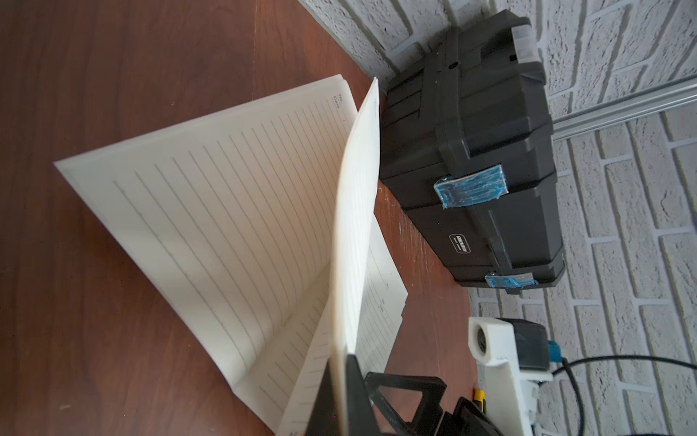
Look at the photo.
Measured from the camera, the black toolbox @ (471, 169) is 25.9 cm away.
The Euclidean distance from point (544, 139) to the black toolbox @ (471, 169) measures 6.8 cm.
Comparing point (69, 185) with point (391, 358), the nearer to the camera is point (69, 185).
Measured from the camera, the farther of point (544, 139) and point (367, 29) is point (367, 29).
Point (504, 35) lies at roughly 27.1 cm from the camera.
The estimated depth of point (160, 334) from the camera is 12.8 cm.
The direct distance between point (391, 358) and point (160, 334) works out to 24.4 cm.
